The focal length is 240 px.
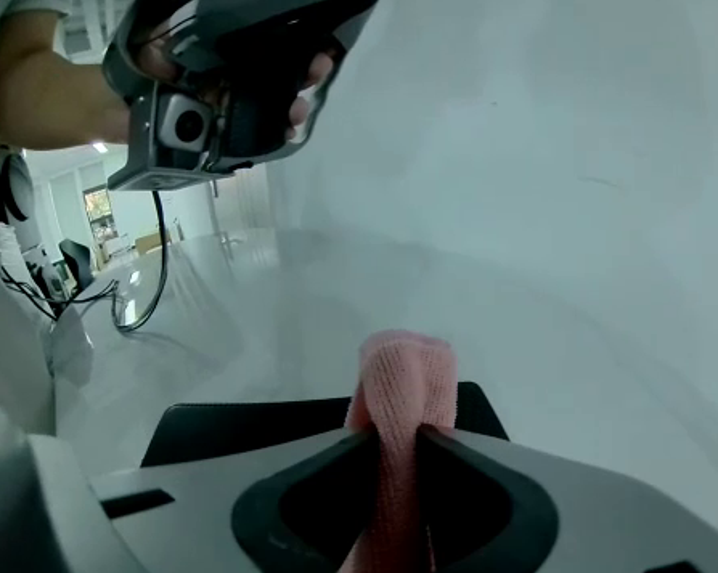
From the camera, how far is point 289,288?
37.5 cm

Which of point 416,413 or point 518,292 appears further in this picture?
point 518,292

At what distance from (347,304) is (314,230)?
1.374 ft

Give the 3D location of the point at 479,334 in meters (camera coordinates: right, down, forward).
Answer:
(0.134, 0.054, 0.246)

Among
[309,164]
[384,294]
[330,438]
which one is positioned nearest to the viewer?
[330,438]

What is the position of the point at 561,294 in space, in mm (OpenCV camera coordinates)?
(286, 8, 275)

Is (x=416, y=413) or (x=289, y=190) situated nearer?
(x=416, y=413)

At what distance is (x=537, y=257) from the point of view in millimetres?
293

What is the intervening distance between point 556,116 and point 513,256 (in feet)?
0.678

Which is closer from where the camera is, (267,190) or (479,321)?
(479,321)

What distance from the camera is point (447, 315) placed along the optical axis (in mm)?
282

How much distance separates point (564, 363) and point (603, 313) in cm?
13.0

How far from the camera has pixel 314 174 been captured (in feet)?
2.025

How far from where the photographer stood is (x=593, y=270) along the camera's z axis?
0.770ft

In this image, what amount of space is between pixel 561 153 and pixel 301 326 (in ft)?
1.300

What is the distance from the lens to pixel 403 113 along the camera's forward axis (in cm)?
37.9

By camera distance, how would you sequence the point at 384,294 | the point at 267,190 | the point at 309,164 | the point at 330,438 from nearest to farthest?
the point at 330,438 → the point at 384,294 → the point at 309,164 → the point at 267,190

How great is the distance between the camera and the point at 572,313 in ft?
0.830

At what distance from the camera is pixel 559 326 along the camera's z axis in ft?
0.785

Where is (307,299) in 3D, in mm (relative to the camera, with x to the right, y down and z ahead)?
(-72, 18, 341)

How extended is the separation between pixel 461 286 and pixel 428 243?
12.8cm

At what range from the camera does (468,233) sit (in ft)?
1.210

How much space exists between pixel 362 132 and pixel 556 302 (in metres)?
0.474
